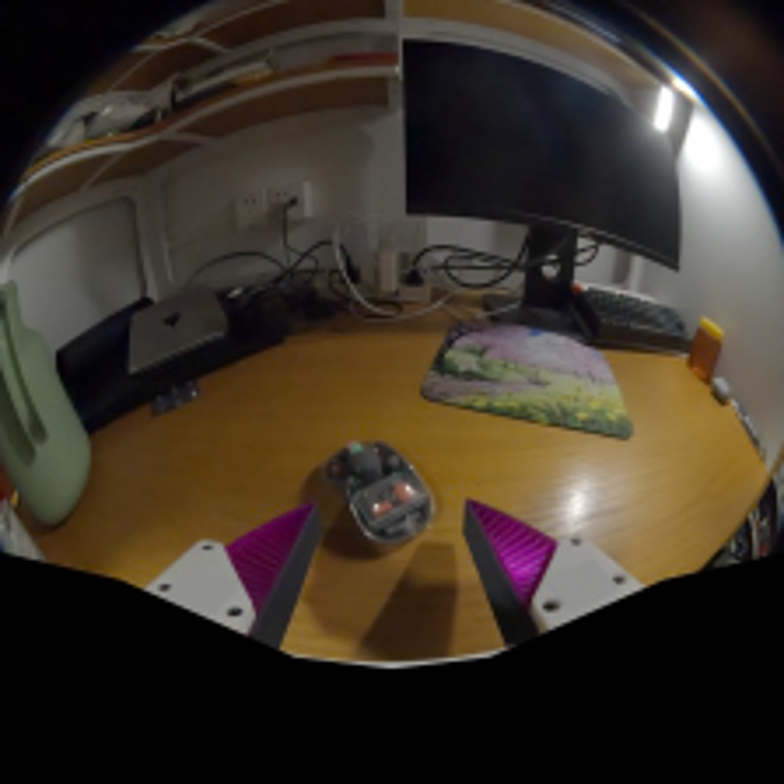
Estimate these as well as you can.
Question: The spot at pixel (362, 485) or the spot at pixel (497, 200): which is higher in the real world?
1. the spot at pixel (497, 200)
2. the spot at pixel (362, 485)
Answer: 1. the spot at pixel (497, 200)

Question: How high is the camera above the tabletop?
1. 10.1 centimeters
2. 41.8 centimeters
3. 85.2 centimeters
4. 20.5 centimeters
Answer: 4. 20.5 centimeters

